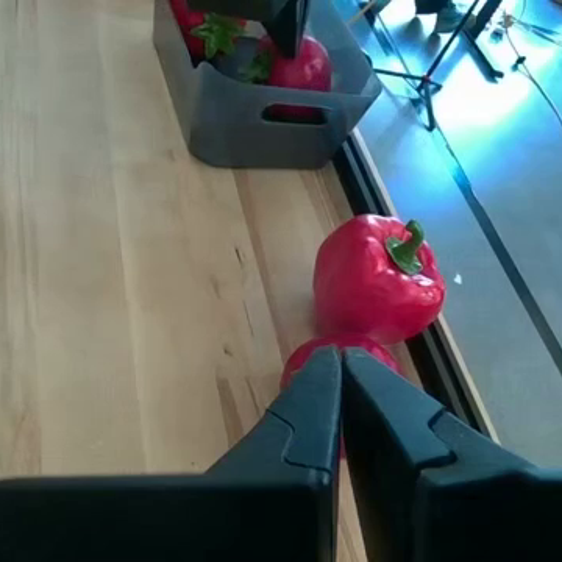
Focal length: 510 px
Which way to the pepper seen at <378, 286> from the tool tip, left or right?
right
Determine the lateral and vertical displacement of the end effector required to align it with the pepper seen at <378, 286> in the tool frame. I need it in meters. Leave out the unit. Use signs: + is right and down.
(0.032, 0.044)
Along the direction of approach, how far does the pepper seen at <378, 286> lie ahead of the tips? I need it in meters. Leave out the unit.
0.165
